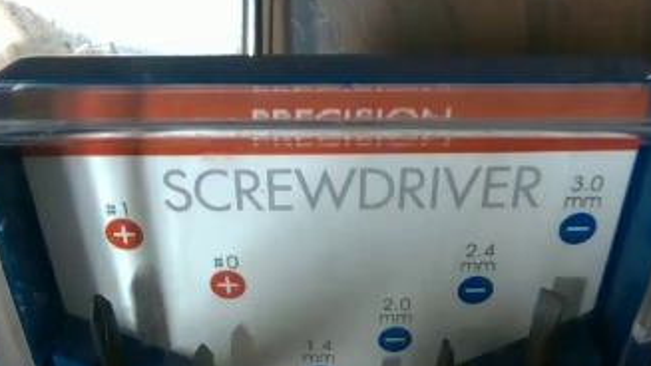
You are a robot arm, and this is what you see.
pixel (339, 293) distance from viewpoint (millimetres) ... 63
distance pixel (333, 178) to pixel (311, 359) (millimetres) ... 21
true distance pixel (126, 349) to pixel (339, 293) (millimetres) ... 23
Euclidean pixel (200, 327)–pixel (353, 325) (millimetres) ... 16
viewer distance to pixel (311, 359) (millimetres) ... 66
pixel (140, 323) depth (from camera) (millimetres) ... 65
